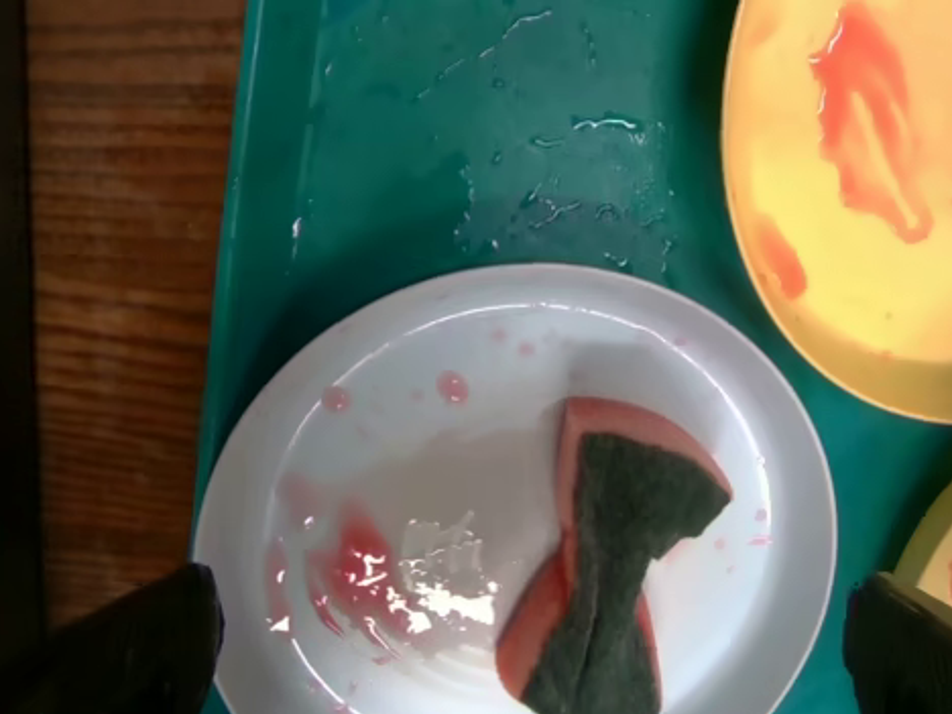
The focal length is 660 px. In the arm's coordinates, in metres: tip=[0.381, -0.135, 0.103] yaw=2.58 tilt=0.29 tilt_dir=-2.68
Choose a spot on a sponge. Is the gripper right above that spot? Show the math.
Sponge: at (615, 572)
Going straight down, the gripper lands at: (479, 408)
Error right in the image ≈ 0.034 m
Error up in the image ≈ -0.040 m
Image right, in the arm's axes = (cos(yaw), sin(yaw)) = (cos(2.58), sin(2.58)) = (-0.846, 0.533)
Image up, in the arm's axes = (-sin(yaw), cos(yaw)) = (-0.533, -0.846)
Move = error right × image right + error up × image up = 0.034 × (-0.846, 0.533) + (-0.040) × (-0.533, -0.846) = (-0.007, 0.052) m
New position = tip + move = (0.381, -0.135) + (-0.007, 0.052) = (0.374, -0.083) m
Distance to move = √((-0.007)² + 0.052²) = 0.052 m
Lined up (within 0.02 m)? 0.052 ≥ 0.02, so no
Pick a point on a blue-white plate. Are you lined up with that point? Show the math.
Blue-white plate: at (391, 405)
Going straight down, the gripper lands at: (479, 408)
Error right in the image ≈ -0.026 m
Error up in the image ≈ 0.002 m
Image right, in the arm's axes = (cos(yaw), sin(yaw)) = (cos(2.58), sin(2.58)) = (-0.846, 0.533)
Image up, in the arm's axes = (-sin(yaw), cos(yaw)) = (-0.533, -0.846)
Move = error right × image right + error up × image up = -0.026 × (-0.846, 0.533) + 0.002 × (-0.533, -0.846) = (0.021, -0.016) m
New position = tip + move = (0.381, -0.135) + (0.021, -0.016) = (0.402, -0.151) m
Distance to move = √(0.021² + (-0.016)²) = 0.026 m
Lined up (within 0.02 m)? 0.026 ≥ 0.02, so no
